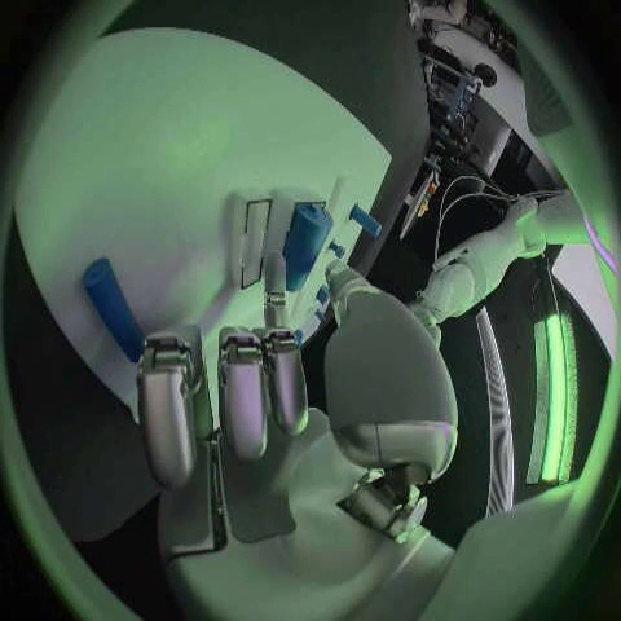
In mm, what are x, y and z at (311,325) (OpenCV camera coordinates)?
(12, 27, 394)

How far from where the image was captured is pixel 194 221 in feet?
0.26

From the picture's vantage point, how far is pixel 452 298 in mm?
274

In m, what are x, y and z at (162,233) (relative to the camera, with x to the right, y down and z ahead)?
(-0.072, -0.031, 0.067)

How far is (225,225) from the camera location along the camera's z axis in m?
0.10

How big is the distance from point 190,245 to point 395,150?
1.071ft

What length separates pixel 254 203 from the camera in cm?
9.0

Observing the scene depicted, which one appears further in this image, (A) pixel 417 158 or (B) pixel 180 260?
(A) pixel 417 158

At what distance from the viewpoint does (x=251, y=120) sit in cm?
6.9

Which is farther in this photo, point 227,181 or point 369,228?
point 369,228

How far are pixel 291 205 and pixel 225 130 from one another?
0.06m

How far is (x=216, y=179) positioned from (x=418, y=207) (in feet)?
6.48

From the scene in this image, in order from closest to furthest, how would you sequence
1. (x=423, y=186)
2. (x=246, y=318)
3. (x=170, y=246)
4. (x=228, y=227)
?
(x=170, y=246), (x=228, y=227), (x=246, y=318), (x=423, y=186)

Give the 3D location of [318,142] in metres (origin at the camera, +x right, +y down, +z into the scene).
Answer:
(0.010, -0.105, 0.112)

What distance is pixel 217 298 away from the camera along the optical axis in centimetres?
12.5

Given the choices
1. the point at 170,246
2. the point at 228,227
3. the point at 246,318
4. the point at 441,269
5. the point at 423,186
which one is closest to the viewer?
the point at 170,246

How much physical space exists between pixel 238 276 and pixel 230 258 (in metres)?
0.01

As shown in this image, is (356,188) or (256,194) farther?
(356,188)

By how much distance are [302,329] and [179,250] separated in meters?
0.29

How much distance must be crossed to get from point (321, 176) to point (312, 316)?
24.3 cm

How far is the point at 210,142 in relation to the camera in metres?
0.06

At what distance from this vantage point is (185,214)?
0.238ft

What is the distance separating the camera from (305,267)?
133mm
